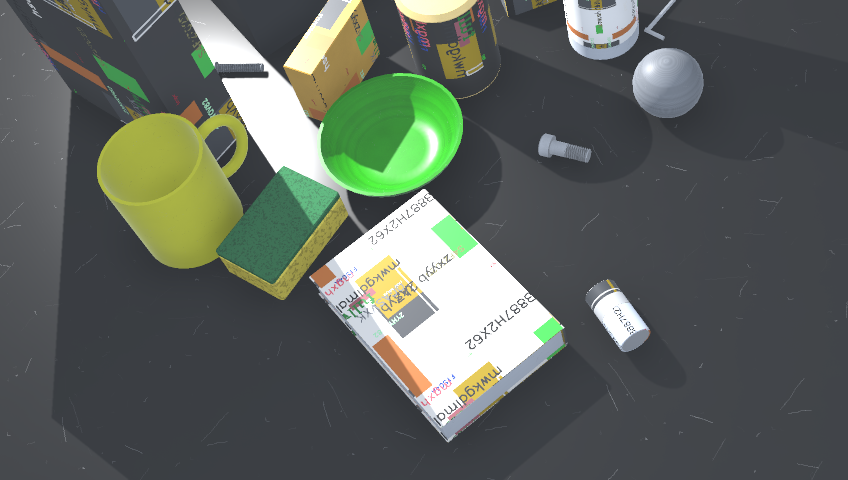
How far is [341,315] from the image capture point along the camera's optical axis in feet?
3.158

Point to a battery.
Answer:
[617,315]

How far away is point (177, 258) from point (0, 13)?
39.6 cm

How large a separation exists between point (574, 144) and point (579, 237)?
0.296ft

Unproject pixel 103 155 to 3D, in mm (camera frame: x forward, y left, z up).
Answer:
(977, 257, 68)

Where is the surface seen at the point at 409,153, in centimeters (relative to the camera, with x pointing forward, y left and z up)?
(103.8, 1.2, 7.4)

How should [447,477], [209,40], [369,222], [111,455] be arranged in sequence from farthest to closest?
[209,40]
[369,222]
[111,455]
[447,477]

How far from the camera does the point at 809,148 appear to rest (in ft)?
3.180

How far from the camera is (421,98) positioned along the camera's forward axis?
1.051 m

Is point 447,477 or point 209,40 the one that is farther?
point 209,40

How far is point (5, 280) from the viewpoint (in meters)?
1.059

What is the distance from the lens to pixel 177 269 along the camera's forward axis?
1.029m

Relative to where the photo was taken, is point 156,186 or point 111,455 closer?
point 111,455

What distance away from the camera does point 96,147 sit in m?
1.116

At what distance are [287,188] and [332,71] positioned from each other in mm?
113

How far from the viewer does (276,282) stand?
97.0 cm

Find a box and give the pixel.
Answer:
(332, 56)

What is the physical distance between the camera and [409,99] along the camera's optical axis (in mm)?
1056

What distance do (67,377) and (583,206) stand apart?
44.3 cm
